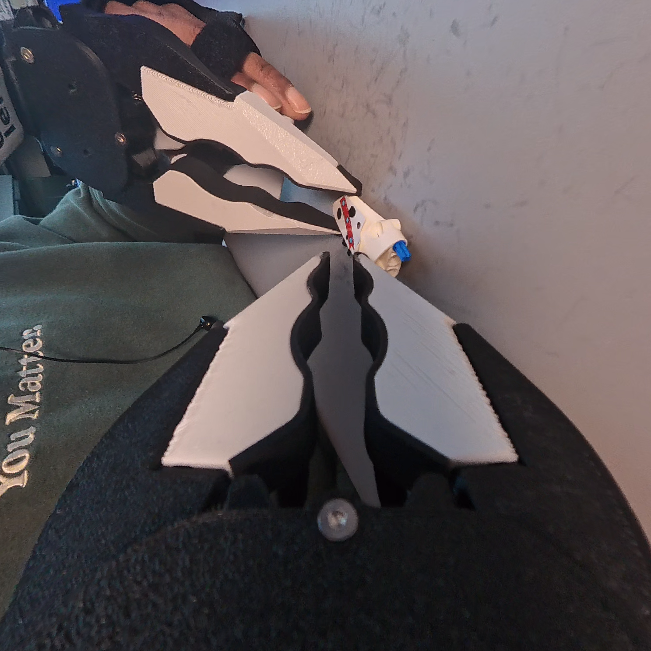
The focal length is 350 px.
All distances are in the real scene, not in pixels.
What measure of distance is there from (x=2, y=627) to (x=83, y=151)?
0.191 m

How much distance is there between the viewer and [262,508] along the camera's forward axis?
6.0 centimetres

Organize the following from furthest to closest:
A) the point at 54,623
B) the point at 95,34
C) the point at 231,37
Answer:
1. the point at 231,37
2. the point at 95,34
3. the point at 54,623

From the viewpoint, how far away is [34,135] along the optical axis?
0.571 ft

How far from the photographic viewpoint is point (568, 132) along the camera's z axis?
8.5 cm

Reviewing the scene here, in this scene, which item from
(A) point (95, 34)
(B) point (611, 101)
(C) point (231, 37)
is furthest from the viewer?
(C) point (231, 37)

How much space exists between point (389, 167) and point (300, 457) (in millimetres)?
121

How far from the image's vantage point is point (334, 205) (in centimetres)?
17.9

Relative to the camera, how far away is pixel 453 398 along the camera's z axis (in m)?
0.076

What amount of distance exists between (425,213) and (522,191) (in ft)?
0.131

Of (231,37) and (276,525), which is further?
(231,37)

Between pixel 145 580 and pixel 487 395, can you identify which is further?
pixel 487 395

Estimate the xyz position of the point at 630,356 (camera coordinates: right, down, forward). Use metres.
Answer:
(0.080, 0.008, 0.090)

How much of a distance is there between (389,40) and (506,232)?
0.088 metres

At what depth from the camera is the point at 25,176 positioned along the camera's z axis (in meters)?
4.587

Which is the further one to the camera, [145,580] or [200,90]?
[200,90]

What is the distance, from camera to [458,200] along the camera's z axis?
120 mm

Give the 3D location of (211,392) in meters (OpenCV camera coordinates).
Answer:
(-0.024, 0.014, 0.079)

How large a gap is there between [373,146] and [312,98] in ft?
0.188

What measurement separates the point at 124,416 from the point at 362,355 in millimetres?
144

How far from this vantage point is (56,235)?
368 millimetres

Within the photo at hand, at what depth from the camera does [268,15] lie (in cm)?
19.0

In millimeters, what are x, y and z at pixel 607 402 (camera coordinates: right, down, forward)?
(80, 21, 98)
